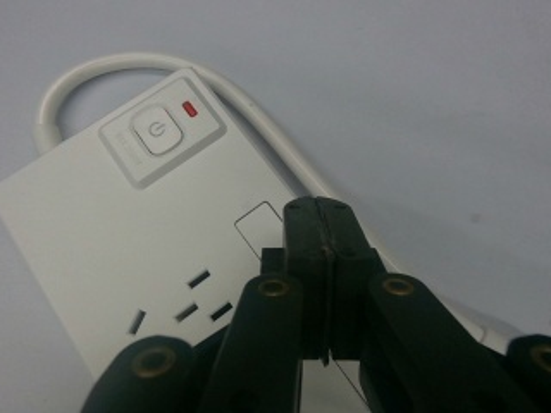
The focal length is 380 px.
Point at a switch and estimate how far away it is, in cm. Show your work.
Pixel: (157, 129)
Edge pixels: (142, 140), (171, 119)
Span in the image = √((171 − 142)² + (140 − 119)²) = 36 px
Actual span ≈ 1.3 cm
Depth = focal length × actual span / span in the image = 380 × 1.3 / 36 = 13.7 cm
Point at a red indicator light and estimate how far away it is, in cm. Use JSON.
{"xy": [186, 105], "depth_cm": 13.5}
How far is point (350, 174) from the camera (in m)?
0.156
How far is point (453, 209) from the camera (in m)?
0.153
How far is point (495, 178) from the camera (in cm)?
15.7
